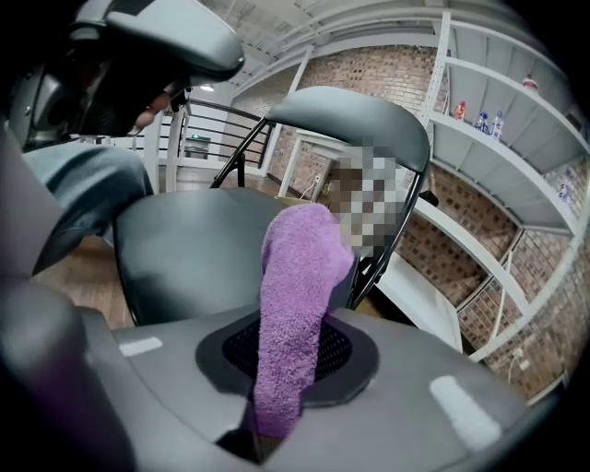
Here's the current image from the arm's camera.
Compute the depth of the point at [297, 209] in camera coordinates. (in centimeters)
8.3 cm or so.
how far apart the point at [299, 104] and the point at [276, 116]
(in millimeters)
Approximately 74 mm.
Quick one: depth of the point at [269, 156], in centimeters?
The depth is 226.4 cm.
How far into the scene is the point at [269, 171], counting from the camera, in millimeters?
Its depth is about 2480 mm.
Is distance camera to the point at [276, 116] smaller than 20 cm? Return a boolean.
False
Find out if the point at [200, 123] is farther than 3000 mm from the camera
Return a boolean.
False
